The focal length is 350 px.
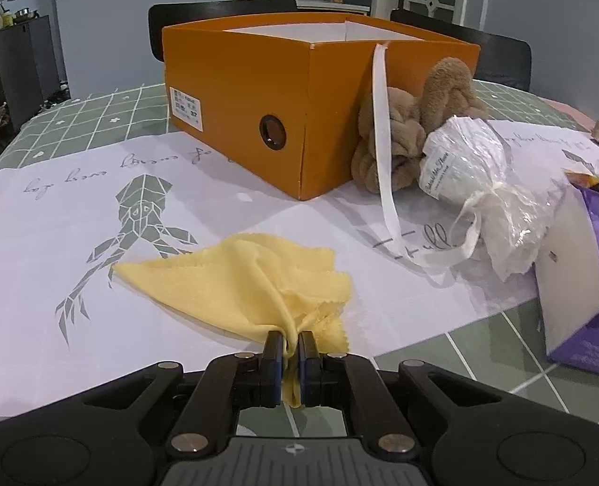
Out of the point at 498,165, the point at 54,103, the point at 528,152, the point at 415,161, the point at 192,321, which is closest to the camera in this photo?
the point at 192,321

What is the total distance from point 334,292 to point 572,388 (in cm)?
15.4

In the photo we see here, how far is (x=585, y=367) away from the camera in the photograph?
0.14m

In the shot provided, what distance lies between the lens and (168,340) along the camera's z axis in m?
0.16

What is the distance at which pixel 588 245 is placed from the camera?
0.460 feet

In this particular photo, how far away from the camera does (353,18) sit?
437 mm

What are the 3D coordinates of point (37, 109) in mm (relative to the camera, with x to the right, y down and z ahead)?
(-2302, -1217, 2315)

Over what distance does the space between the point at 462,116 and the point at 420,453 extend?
243 millimetres

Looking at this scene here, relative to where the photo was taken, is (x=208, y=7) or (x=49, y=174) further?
(x=208, y=7)

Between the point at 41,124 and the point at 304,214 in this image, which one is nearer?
the point at 304,214

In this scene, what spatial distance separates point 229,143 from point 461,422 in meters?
0.28

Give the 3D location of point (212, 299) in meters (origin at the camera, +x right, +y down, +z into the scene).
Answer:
(-0.043, 0.028, 0.170)

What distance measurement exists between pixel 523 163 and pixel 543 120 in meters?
0.29

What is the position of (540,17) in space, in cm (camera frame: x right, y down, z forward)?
(75.2, -71.5, 73.3)

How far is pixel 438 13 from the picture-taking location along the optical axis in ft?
4.30

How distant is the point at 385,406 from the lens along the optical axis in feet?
0.24

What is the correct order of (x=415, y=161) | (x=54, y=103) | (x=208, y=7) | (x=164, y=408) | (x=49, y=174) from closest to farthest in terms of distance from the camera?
(x=164, y=408) < (x=415, y=161) < (x=49, y=174) < (x=208, y=7) < (x=54, y=103)

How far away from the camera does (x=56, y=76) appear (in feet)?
8.69

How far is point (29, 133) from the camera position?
1.219ft

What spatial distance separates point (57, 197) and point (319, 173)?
22.6 centimetres

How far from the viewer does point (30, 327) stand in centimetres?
15.8

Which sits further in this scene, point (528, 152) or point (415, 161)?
point (528, 152)

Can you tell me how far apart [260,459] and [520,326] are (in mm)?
189
